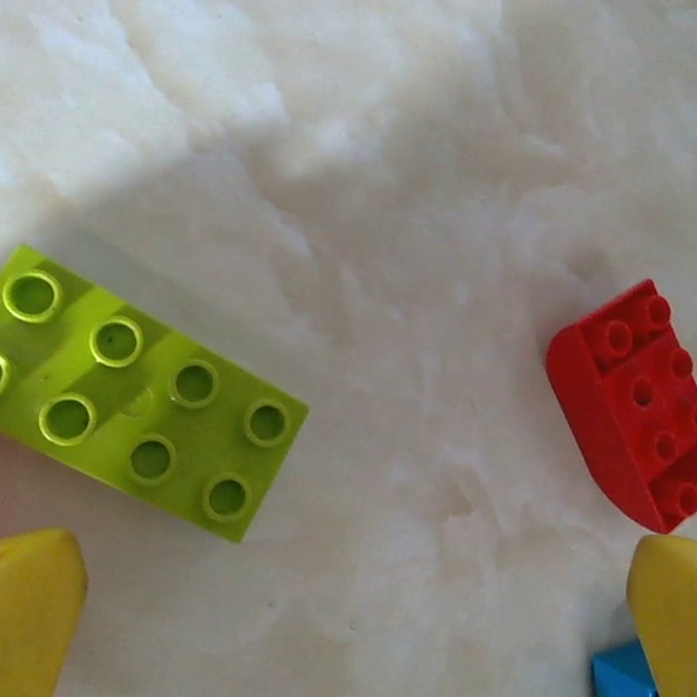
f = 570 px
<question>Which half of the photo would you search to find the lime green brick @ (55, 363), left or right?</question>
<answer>left</answer>
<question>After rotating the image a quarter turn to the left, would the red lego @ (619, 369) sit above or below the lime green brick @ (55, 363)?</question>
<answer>above</answer>
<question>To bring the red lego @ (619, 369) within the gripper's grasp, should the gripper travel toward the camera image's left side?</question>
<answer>no</answer>
